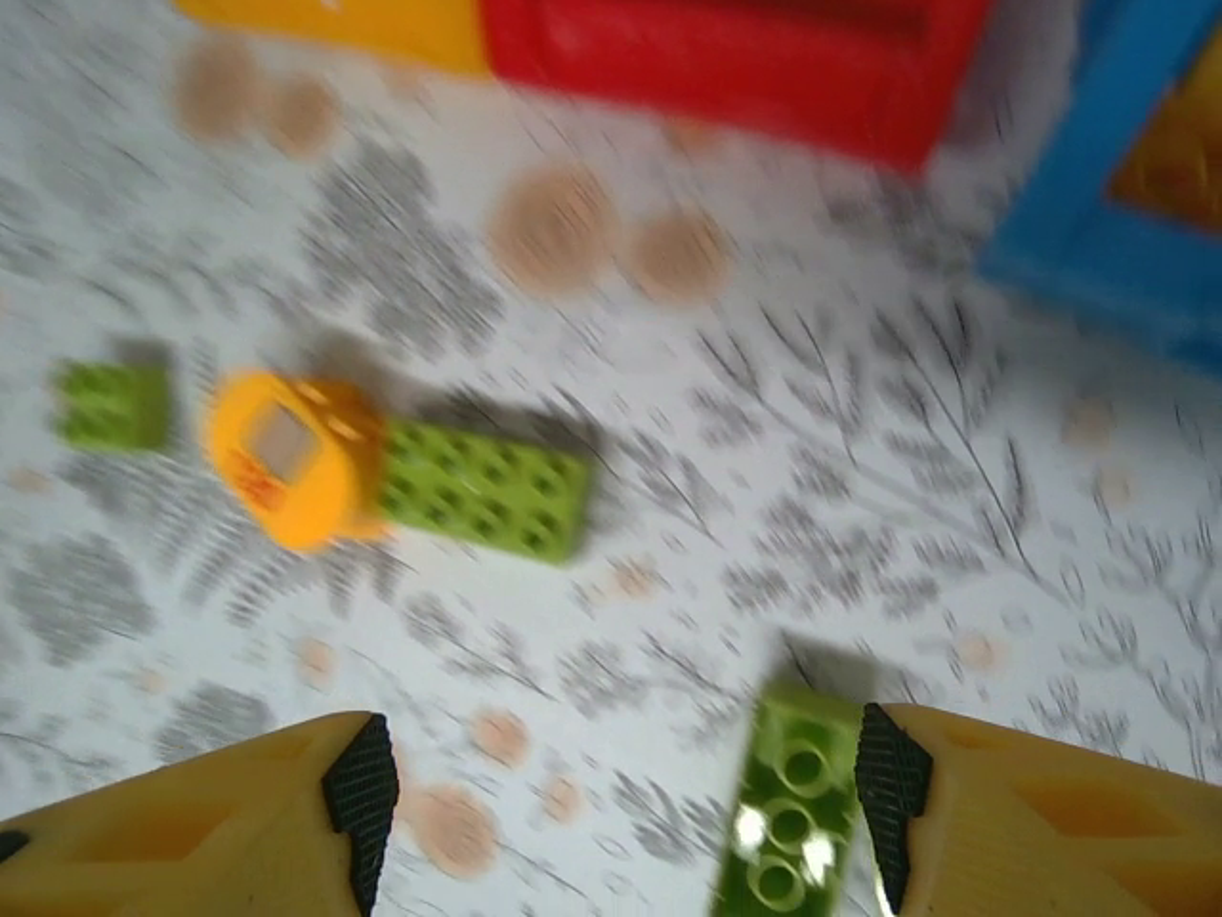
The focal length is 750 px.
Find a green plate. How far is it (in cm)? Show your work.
Pixel: (487, 491)
Edges: (384, 461), (585, 515)
Size in the image = √((585 - 384)² + (515 - 461)²) = 208 px
Actual size ≈ 6.5 cm
Distance = focal length · actual size / size in the image = 750 · 6.5 / 208 = 23.4 cm
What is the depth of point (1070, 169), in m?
0.128
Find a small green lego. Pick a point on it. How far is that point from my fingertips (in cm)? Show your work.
Where the fingertips would meet: at (626, 742), depth ≈ 9.3 cm
Small green lego: at (109, 407), depth ≈ 26.2 cm
Forward = object depth - fingertip depth = 26.2 - 9.3 = 16.9 cm
Right of the fingertips ≈ -18.1 cm
Down from the fingertips ≈ -5.3 cm
Straight-line distance = √(forward² + right² + down²) = √(16.9² + (-18.1)² + (-5.3)²) = 25.3 cm
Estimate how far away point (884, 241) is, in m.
0.205
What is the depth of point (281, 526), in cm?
22.7
